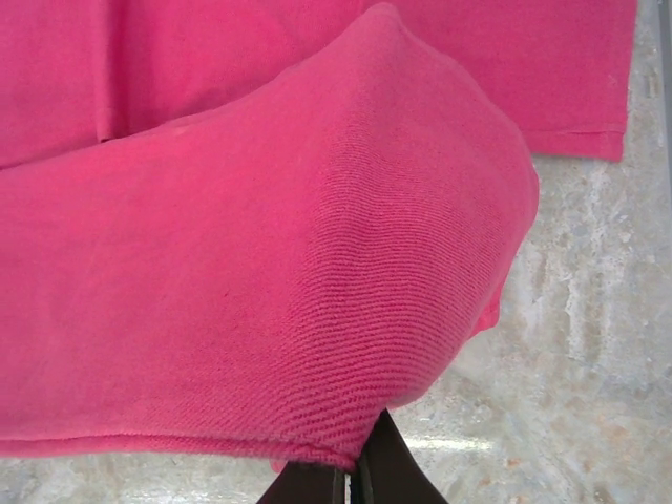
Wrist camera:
Prompt: How far does the spot at pixel <109, 77> lie from the point of view of this shot?
Response: Approximately 38.0 centimeters

Prompt: Please report the distance between the lens and the spot at pixel <579, 203>.
Response: Approximately 33.6 centimeters

Prompt: quick q: the spot at pixel <509, 414> under 20 centimeters from the cam?
Response: No

Prompt: Tell me how far into the scene the spot at pixel <636, 334> sits, measured from the camera.
Response: Approximately 32.1 centimeters

Prompt: the spot at pixel <198, 473> further than 20 centimeters from cam
Response: Yes

Prompt: Please report the distance between the lens and the spot at pixel <546, 140>.
Response: Approximately 33.8 centimeters

